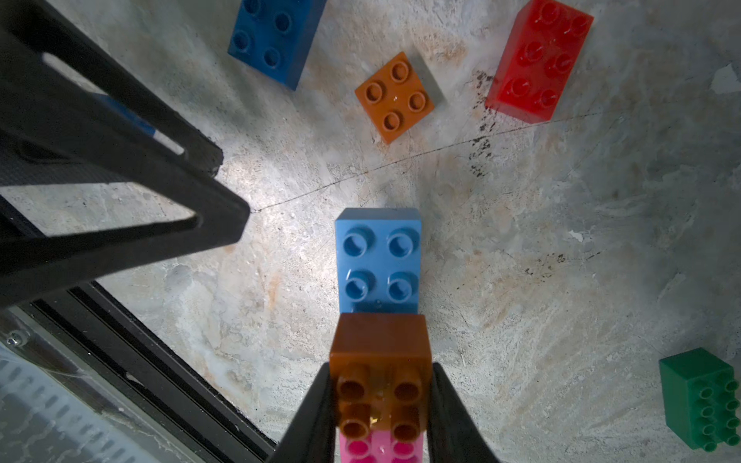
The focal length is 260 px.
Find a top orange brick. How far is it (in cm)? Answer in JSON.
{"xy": [395, 100], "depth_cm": 13.8}
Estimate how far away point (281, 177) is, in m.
0.168
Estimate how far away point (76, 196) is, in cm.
17.4
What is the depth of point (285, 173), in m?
0.167
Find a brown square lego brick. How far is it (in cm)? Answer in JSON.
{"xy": [379, 354], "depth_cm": 7.7}
